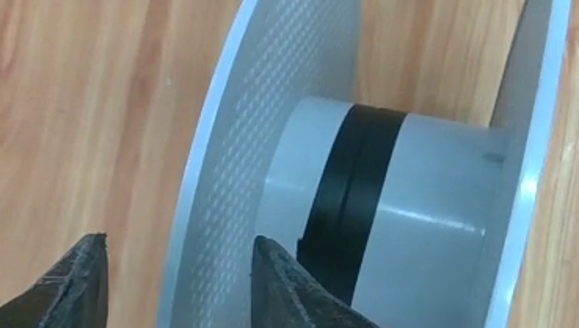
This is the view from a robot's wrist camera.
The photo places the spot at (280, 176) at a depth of 185 millimetres.
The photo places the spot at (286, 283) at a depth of 115 millimetres.
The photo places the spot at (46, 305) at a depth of 97 millimetres.
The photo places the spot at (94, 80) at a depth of 372 millimetres.
